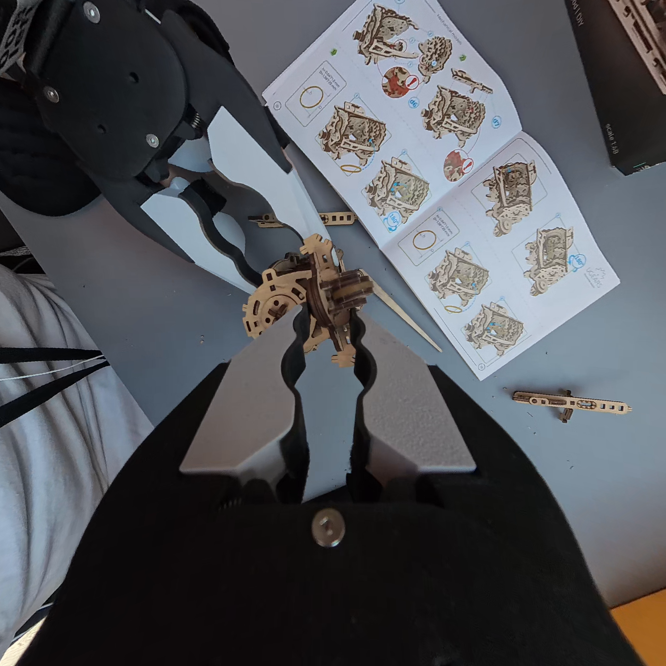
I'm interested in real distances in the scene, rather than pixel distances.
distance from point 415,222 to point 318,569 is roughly 0.241 m
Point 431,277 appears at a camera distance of 0.236 m.
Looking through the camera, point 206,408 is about 0.079 m away.
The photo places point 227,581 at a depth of 0.044 m.
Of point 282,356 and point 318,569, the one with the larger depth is point 282,356.
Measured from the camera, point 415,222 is 0.234 m away.
